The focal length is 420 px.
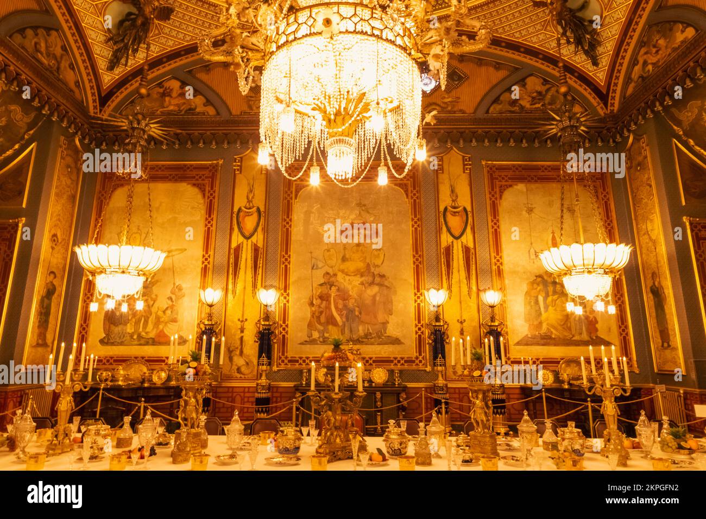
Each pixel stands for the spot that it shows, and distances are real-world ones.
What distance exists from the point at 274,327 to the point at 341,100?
17.8ft

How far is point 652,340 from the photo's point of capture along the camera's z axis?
28.9ft

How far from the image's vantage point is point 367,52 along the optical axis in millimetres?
4855

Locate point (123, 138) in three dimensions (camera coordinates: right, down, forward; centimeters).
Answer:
(-558, -294, 1023)

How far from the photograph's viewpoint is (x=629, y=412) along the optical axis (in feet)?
26.8

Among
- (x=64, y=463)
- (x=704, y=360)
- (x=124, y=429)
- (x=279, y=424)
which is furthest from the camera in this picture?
(x=704, y=360)

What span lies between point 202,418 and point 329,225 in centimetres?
651

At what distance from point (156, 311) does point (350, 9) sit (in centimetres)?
745

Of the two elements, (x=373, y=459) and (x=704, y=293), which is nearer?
(x=373, y=459)

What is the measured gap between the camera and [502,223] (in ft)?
32.5

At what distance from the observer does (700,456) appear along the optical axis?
3457 millimetres

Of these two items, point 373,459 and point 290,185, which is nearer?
point 373,459

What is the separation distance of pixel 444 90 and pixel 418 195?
268 centimetres

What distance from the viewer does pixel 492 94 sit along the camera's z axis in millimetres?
10266

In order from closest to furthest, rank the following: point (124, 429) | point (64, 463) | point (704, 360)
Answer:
1. point (64, 463)
2. point (124, 429)
3. point (704, 360)

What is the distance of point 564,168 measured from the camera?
992 centimetres

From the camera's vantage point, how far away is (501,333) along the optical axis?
361 inches

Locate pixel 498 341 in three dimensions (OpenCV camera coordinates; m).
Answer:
(3.10, 1.74, 8.97)

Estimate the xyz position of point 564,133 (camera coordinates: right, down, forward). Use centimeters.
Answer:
(407, -243, 809)

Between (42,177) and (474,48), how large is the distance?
27.9 ft

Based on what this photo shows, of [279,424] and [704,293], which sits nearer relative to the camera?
[279,424]

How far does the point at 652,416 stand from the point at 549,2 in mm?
8324

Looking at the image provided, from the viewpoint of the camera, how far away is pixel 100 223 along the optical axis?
947cm
